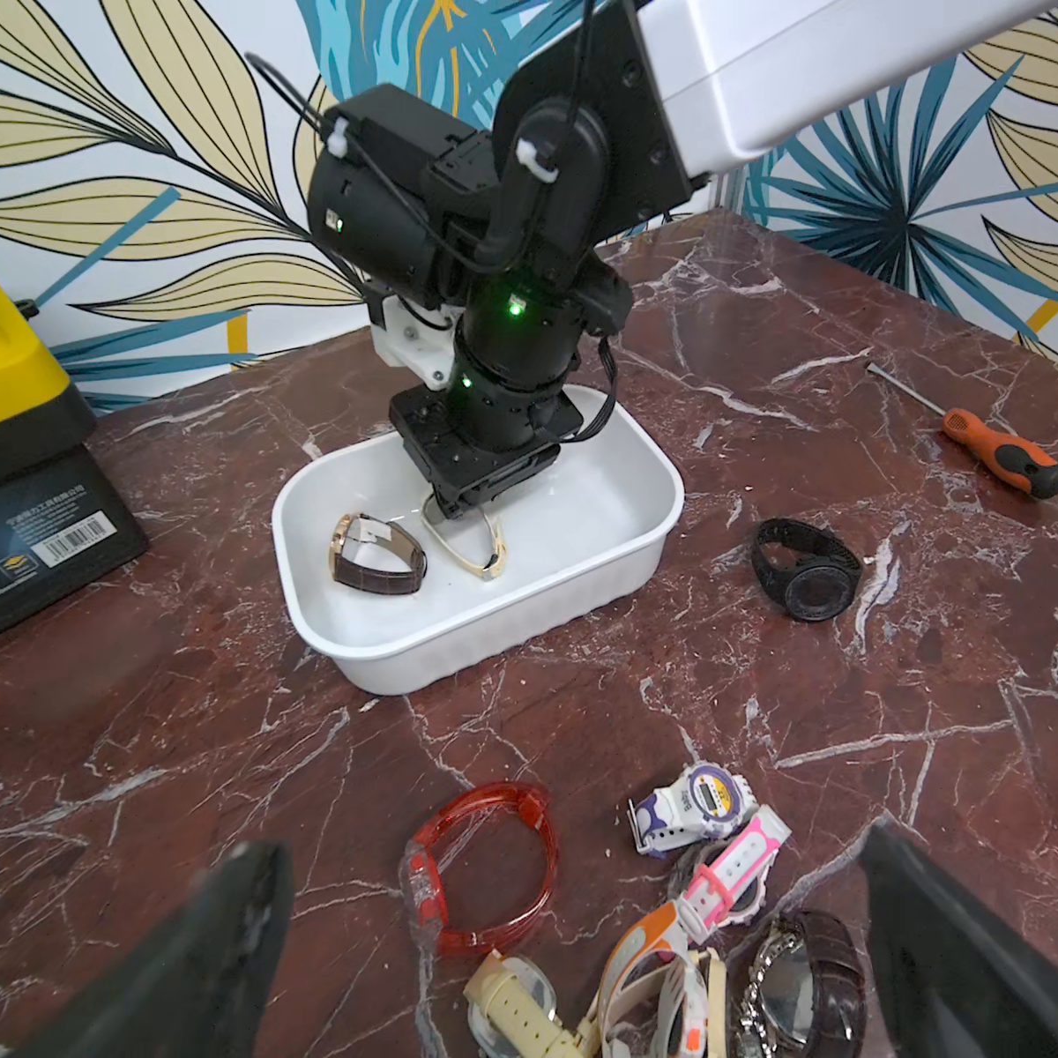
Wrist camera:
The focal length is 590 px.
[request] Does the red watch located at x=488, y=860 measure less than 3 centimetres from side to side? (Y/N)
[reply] N
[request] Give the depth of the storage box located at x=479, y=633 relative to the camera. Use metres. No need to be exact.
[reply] 0.35 metres
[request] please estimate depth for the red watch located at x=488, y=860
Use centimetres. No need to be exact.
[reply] 30 centimetres
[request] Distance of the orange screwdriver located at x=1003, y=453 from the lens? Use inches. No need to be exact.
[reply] 18 inches
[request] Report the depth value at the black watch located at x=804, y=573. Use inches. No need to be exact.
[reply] 15 inches
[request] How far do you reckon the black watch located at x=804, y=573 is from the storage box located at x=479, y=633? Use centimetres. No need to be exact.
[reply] 20 centimetres
